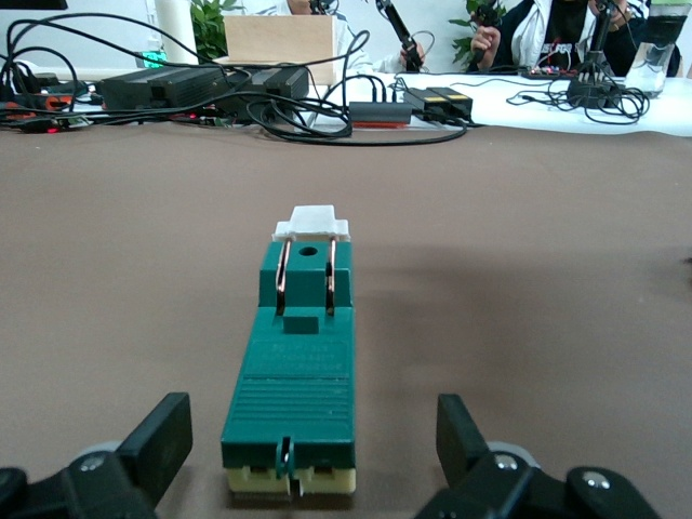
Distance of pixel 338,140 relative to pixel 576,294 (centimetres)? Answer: 37.3 cm
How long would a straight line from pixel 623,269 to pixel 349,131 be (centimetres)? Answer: 39.1 cm
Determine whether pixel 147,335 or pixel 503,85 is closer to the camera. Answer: pixel 147,335
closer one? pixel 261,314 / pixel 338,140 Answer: pixel 261,314
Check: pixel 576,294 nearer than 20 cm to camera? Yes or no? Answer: no
